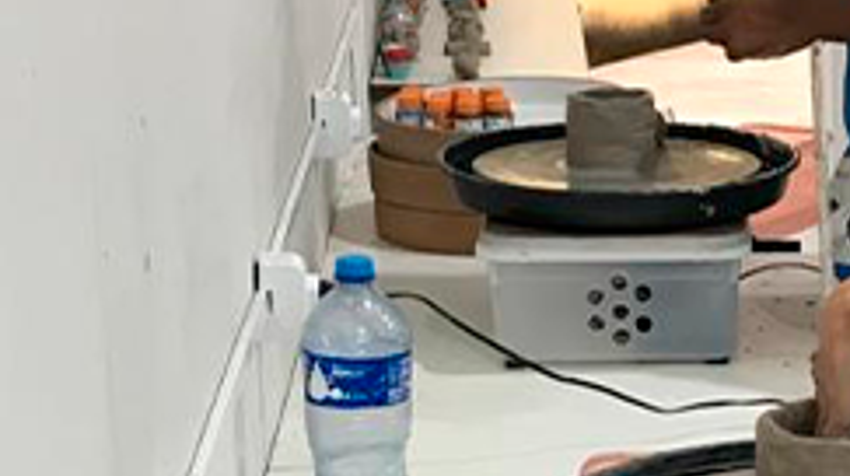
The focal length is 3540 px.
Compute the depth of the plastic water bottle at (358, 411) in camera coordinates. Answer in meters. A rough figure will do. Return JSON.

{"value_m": 2.66}

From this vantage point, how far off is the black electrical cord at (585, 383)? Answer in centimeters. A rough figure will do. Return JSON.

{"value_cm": 303}

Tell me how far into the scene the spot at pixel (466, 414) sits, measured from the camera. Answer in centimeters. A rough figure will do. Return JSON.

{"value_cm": 295}

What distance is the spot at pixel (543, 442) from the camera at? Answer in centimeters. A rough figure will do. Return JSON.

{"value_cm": 288}

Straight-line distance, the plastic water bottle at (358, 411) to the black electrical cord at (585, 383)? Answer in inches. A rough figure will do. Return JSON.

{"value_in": 16}

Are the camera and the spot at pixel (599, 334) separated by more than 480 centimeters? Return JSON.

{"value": false}

